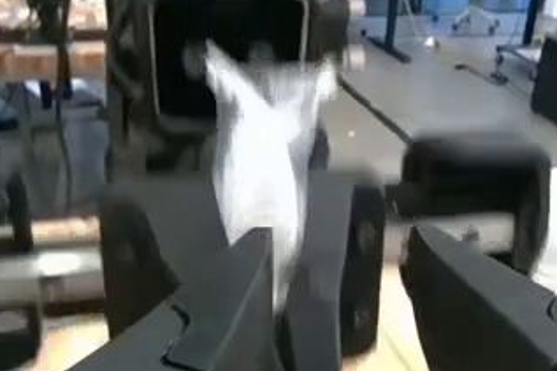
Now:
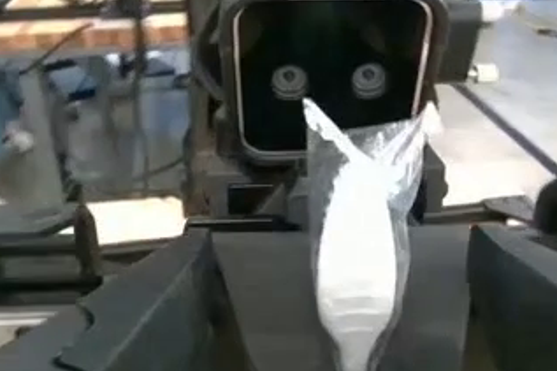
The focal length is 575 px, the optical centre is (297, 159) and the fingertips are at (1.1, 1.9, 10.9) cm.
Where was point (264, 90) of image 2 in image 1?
[176, 68]
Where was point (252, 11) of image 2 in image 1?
[160, 7]
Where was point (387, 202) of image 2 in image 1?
[287, 143]
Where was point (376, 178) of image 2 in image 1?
[272, 124]
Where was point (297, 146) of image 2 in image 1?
[206, 113]
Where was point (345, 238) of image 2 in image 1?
[247, 164]
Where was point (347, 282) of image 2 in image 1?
[255, 201]
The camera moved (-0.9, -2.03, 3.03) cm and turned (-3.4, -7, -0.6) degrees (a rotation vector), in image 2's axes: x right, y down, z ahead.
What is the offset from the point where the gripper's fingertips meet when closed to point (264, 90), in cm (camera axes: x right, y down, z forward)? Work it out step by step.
In image 1: (176, 68)
Lens distortion: small
Corrected for the turn = (176, 68) rotated by (3.4, 7, 0.6) degrees = (248, 34)
Parallax in y = 34 - 90 = -56 px
Pixels from centre = 34 - 159 = -125 px
Depth = (focal length * move down - pixels from centre * move ahead) / parallax = (575 * (-2.03) - (-125) * 3.03) / (-56) = (-1167.25 - (-378.75)) / (-56) = -788.5 / (-56) = 14.1 cm
Right of the camera = (x - centre x) * depth / focal length = (264 - 297) * 14.1 / 575 = -0.8 cm
Down from the camera = (y - centre y) * depth / focal length = (90 - 159) * 14.1 / 575 = -1.7 cm
Offset = (right, down, depth) - fingertips = (-0.8, -1.7, 14.1) - (1.1, 1.9, 10.9) = (-1.9, -3.6, 3.2) cm
Is that point where the fingertips would close? no
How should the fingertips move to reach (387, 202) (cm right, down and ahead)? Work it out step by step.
In image 1: (287, 143)
Lens distortion: small
Corrected for the turn = (287, 143) rotated by (3.4, 7, 0.6) degrees = (358, 109)
Parallax in y = 109 - 202 = -93 px
Pixels from centre = 109 - 159 = -50 px
Depth = (focal length * move down - pixels from centre * move ahead) / parallax = (575 * (-2.03) - (-50) * 3.03) / (-93) = (-1167.25 - (-151.5)) / (-93) = -1015.75 / (-93) = 10.9 cm
Right of the camera = (x - centre x) * depth / focal length = (387 - 297) * 10.9 / 575 = 1.7 cm
Down from the camera = (y - centre y) * depth / focal length = (202 - 159) * 10.9 / 575 = 0.8 cm
Offset = (right, down, depth) - fingertips = (1.7, 0.8, 10.9) - (1.1, 1.9, 10.9) = (0.6, -1.1, 0.0) cm
Is that point where the fingertips would close? yes
